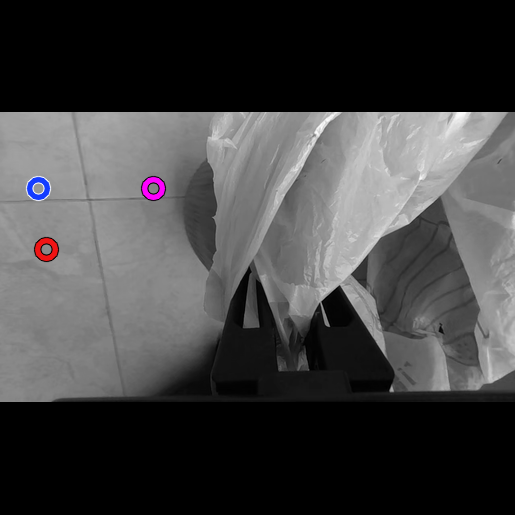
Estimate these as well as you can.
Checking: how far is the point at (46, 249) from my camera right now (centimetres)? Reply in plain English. Around 35.3 cm.
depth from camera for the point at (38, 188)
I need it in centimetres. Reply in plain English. 32.8 cm or so.
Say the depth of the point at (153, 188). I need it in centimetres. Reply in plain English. Approximately 39.5 cm.
